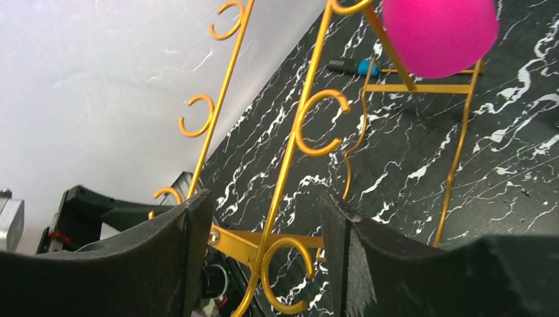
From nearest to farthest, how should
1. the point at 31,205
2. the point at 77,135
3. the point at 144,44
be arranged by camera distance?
the point at 144,44 → the point at 77,135 → the point at 31,205

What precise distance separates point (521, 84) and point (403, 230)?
0.828 ft

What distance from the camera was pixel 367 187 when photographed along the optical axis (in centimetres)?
46.6

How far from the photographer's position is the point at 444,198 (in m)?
0.399

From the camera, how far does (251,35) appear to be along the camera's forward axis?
1.960 feet

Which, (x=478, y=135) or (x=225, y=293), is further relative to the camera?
(x=225, y=293)

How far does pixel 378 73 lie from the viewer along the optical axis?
50.0 cm

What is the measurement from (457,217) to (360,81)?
0.277 m

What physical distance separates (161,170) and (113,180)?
0.108 meters

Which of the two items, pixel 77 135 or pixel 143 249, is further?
pixel 77 135

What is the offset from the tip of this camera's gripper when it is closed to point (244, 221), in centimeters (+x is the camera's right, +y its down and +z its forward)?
(-6.7, 10.8, 44.8)

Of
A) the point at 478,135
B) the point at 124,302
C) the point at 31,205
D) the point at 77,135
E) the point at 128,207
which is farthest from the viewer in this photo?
the point at 31,205

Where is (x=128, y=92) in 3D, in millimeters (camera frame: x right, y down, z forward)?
(-289, -130, 540)

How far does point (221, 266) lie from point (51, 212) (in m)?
0.394

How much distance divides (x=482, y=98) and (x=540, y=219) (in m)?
0.174

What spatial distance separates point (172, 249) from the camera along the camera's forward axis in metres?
0.087

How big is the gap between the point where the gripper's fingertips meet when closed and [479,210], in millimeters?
354

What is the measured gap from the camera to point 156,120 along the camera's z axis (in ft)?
1.999

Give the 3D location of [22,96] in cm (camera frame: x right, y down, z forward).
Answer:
(-41.8, -10.6, 45.8)

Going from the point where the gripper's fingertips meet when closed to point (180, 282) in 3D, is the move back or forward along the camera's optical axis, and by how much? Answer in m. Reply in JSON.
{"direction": "back", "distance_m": 0.055}

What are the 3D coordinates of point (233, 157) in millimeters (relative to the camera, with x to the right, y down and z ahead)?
(-107, -9, 661)

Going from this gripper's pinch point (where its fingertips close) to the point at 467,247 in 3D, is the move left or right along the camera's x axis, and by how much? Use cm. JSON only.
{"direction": "right", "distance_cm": 3.3}

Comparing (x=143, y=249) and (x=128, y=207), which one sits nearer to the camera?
(x=143, y=249)

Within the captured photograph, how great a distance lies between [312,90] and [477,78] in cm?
27.7

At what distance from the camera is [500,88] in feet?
1.286

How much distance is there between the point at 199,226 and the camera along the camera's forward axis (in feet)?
0.385

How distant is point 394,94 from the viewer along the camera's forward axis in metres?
0.478
